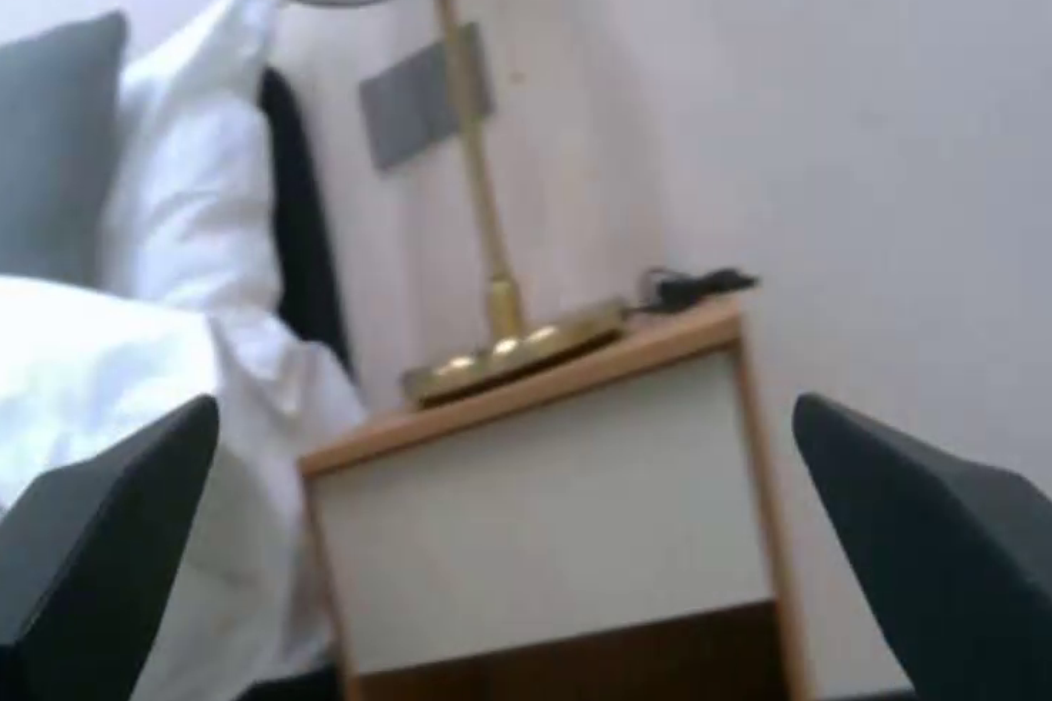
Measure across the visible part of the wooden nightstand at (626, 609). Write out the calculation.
True size ~ 39.1 cm
Opposite edges: (341, 663), (789, 579)
Apparent size = sqrt((789 - 341)**2 + (663 - 579)**2) = 456 px
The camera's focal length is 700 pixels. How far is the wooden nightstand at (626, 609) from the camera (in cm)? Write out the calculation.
Depth = focal length * true size / apparent size = 700 * 39.1 / 456 = 60.0 cm
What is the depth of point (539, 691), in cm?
92.5
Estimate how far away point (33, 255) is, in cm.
68.2
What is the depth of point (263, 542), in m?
0.529
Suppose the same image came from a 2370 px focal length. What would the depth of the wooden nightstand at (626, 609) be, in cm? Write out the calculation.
Depth = focal length * true size / apparent size = 2370 * 39.1 / 456 = 203.2 cm
